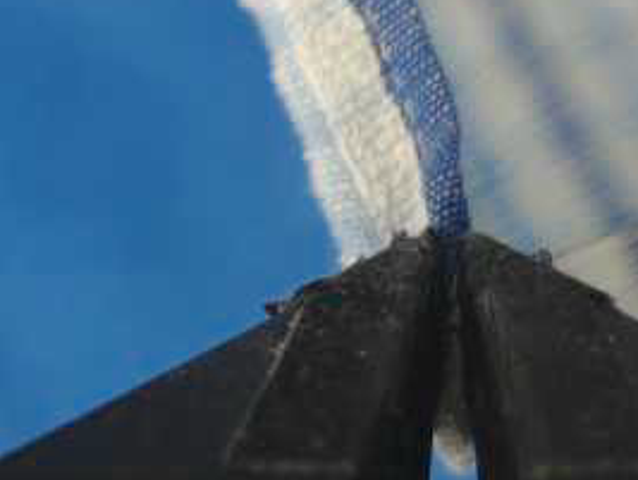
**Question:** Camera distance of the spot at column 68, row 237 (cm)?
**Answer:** About 28.0 centimeters.

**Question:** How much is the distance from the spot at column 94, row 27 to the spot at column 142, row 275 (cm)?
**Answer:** About 4.7 centimeters.

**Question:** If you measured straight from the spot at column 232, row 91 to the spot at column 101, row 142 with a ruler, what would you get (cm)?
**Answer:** About 2.6 centimeters.

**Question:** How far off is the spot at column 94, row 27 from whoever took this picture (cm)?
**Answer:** About 28.3 centimeters.

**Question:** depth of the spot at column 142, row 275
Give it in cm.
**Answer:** About 27.4 centimeters.

